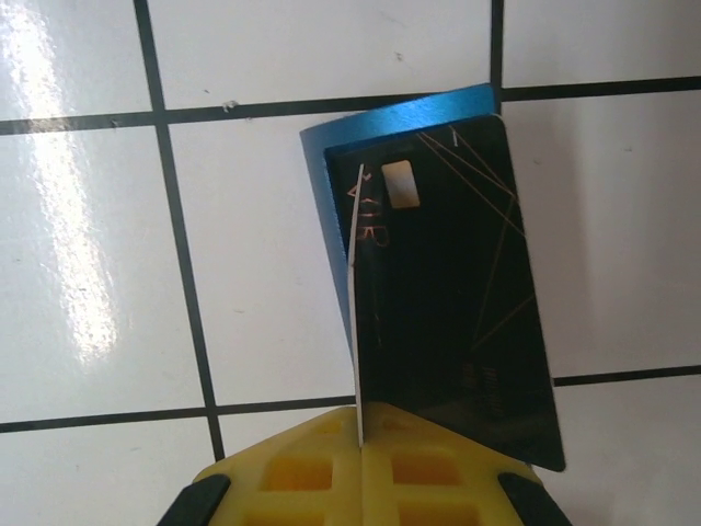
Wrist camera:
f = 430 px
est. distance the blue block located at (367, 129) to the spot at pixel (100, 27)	8 centimeters
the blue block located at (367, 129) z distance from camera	10 centimeters
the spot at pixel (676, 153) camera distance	14 centimeters
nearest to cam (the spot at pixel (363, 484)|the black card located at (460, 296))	the spot at pixel (363, 484)
